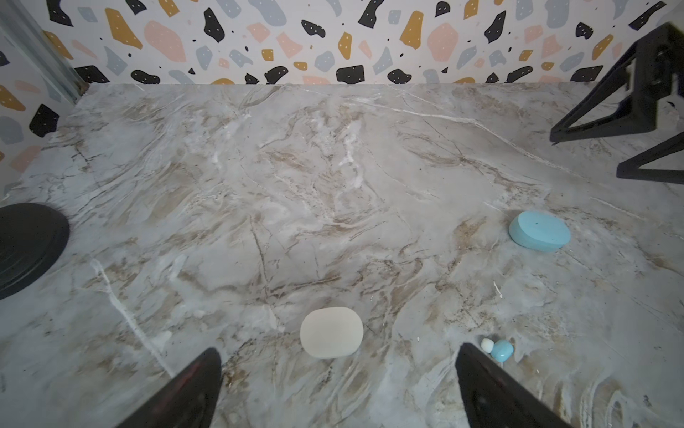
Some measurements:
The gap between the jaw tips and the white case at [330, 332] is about 133mm.
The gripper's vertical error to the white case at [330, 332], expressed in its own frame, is 96mm down.
